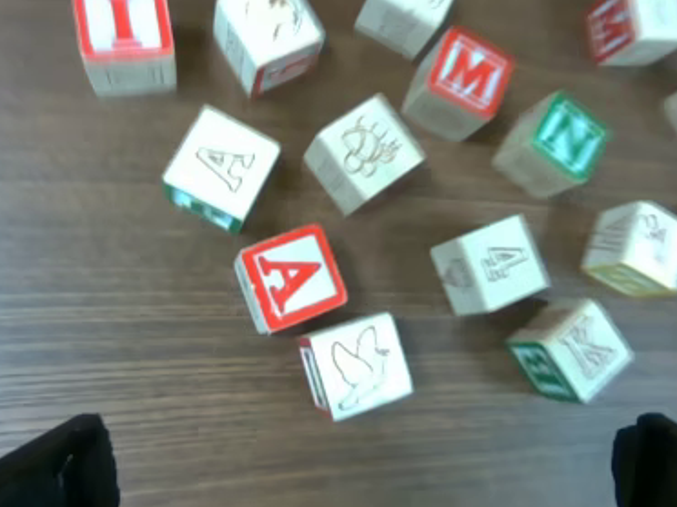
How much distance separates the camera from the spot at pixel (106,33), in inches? 8.1
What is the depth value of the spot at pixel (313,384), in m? 0.222
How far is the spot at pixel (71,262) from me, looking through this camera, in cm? 22.3
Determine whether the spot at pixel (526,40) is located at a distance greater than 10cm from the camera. Yes
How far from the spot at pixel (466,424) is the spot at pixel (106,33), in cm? 20.3
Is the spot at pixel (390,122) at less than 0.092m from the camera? No
